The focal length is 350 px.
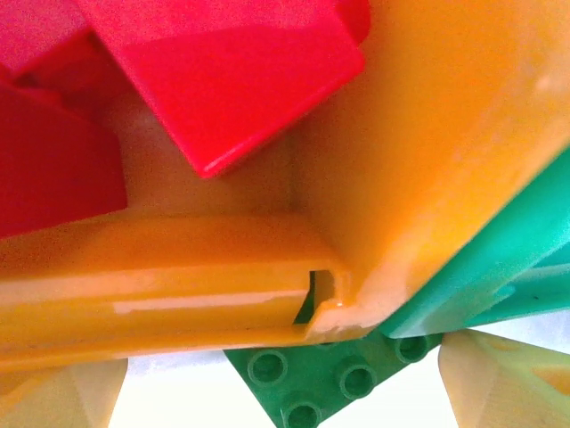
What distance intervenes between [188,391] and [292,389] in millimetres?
34

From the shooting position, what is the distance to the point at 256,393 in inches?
3.44

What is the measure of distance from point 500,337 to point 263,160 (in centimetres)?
7.1

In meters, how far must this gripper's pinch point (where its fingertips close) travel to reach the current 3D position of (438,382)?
0.059

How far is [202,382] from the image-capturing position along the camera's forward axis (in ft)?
0.336

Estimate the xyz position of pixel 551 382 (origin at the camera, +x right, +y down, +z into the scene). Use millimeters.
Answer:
(55, 34, 70)

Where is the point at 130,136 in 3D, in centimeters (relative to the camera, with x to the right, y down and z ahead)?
(-3.6, -1.9, 8.3)

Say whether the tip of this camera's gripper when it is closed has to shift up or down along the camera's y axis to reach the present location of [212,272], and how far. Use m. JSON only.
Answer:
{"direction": "up", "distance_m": 0.026}

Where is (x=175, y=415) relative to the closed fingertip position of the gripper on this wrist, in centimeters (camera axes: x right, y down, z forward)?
(-3.2, 2.4, 1.0)

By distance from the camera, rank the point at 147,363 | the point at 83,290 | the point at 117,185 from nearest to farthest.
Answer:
the point at 83,290
the point at 117,185
the point at 147,363

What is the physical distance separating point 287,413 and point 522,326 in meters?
0.086

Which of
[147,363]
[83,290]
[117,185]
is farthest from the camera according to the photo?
[147,363]

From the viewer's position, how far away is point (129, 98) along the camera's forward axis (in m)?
0.082

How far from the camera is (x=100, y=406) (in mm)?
81

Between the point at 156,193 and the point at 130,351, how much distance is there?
1.55 inches

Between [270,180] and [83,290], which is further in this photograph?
[270,180]

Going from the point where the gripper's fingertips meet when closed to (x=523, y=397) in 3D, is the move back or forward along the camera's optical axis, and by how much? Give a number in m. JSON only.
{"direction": "back", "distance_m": 0.030}

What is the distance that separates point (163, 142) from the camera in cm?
8.5

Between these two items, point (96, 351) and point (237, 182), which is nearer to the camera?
point (96, 351)

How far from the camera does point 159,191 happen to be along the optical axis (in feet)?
0.285

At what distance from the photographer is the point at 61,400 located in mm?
67

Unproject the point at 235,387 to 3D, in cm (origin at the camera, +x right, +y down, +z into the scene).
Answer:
(-1.3, 5.1, 10.4)

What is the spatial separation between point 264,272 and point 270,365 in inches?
1.44

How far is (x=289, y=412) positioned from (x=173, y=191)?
0.203ft

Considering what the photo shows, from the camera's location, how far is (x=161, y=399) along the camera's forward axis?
0.101 meters

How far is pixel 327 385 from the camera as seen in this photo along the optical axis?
8.9cm

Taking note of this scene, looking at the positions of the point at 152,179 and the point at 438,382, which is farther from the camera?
the point at 438,382
